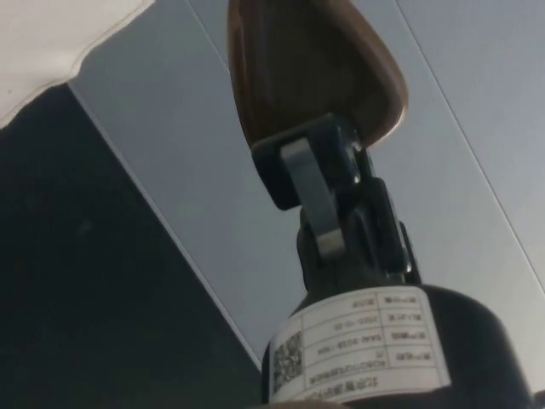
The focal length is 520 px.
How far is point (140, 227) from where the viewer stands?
1.283 metres

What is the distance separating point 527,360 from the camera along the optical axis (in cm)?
129.7

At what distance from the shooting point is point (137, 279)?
4.190 ft

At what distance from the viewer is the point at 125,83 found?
3.890 feet

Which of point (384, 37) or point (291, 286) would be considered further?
point (291, 286)

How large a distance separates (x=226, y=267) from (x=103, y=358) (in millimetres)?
362

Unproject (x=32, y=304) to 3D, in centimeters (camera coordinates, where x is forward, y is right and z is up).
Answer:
(114.8, -53.0, -20.0)

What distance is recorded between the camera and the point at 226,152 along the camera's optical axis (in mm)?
1218

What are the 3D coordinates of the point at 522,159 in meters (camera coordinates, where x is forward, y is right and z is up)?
(1.104, 0.525, 0.114)

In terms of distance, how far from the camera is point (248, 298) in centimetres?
136.8

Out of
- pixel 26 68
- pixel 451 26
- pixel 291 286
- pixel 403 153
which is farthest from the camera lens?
pixel 291 286

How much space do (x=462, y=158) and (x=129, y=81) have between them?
0.761 meters

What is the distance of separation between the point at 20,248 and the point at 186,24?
0.597 metres

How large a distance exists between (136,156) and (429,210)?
2.309 feet

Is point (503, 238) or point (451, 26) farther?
point (503, 238)

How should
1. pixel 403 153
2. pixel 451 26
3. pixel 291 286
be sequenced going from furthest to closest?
1. pixel 291 286
2. pixel 403 153
3. pixel 451 26

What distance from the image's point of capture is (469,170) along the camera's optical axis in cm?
113.7

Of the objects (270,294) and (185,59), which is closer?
(185,59)

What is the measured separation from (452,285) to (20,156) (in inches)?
40.35

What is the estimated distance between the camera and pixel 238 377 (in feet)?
4.705

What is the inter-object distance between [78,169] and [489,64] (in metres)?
0.914

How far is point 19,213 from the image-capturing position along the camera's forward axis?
1.117 m

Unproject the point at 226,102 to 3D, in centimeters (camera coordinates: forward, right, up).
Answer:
(117.1, -10.8, 25.1)
